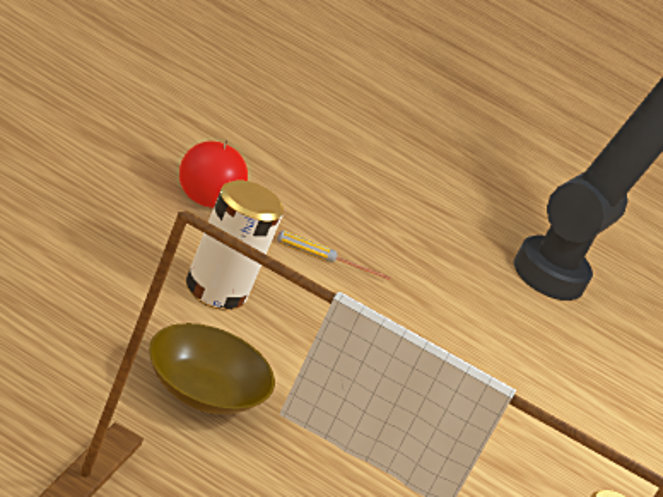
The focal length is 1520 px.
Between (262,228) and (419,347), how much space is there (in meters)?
0.44

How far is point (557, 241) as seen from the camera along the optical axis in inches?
72.39

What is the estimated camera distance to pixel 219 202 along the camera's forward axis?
59.86 inches

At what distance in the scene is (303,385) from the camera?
1147 millimetres

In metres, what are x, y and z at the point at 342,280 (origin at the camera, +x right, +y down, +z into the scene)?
(0.012, 0.036, 1.703)

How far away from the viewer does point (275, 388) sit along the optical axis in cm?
148.9

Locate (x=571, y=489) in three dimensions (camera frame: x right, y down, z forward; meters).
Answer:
(0.245, 0.246, 1.531)

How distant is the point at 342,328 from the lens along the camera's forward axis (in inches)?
44.09

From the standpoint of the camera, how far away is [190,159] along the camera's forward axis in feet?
5.55

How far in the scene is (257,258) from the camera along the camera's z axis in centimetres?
112.7

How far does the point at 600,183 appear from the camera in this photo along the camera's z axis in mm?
1789
